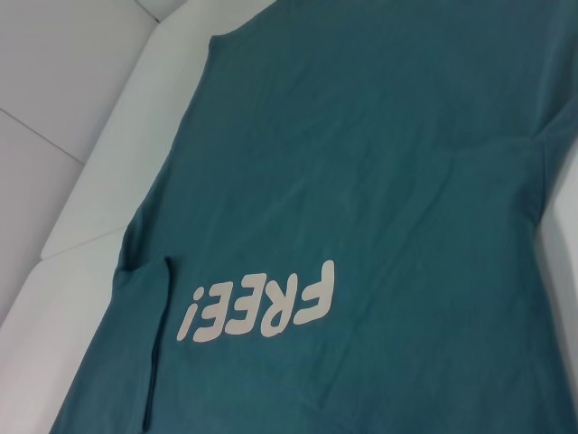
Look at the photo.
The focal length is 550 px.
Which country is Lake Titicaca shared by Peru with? Bolivia
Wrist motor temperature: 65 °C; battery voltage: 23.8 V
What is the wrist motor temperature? 65 °C
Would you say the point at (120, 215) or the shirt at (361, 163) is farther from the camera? The point at (120, 215).
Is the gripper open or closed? Can't tell; no gripper is visible.
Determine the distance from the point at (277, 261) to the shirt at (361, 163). 10.5 cm.
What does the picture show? A teal garment, probably a shirt, with the word "FREE!" in pale letters is spread out on a white surface.
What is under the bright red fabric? The fabric is teal rather than red, and it lies on a white surface.
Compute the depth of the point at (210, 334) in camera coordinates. 45.5 cm.
